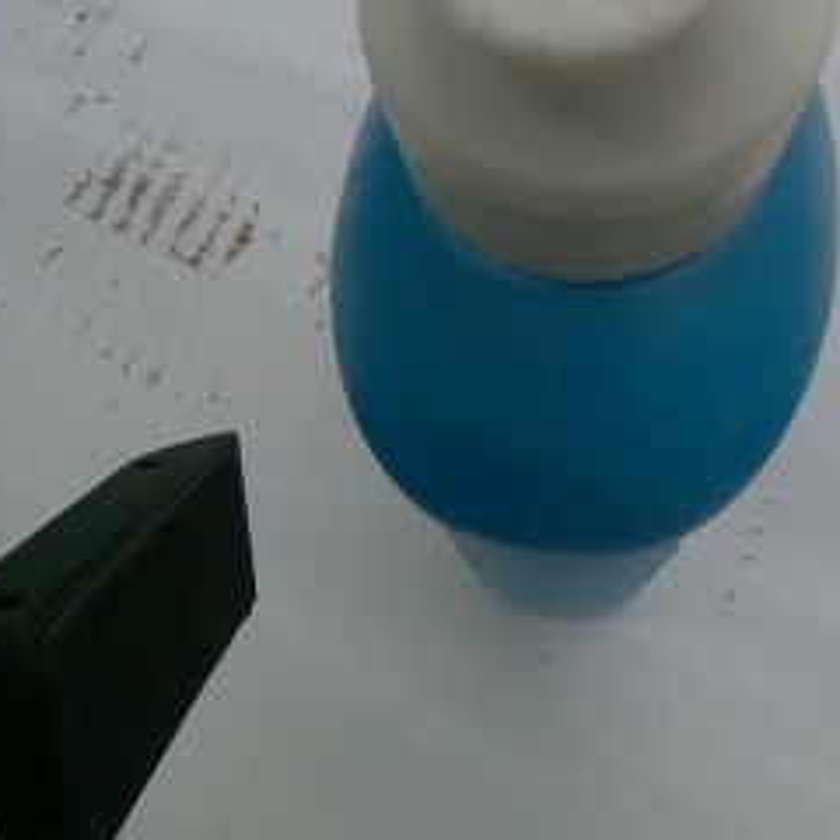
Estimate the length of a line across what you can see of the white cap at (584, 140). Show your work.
Actual span ~ 2.5 cm
Edge pixels: (400, 140), (782, 140)
Span in pixels = 782 - 400 = 382 px
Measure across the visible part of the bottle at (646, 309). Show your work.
Actual span ~ 4.9 cm
Edge pixels: (334, 309), (827, 309)
Span in pixels = 827 - 334 = 493 px
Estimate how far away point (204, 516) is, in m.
0.082
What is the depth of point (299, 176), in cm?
26.8
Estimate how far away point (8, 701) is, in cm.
5.9
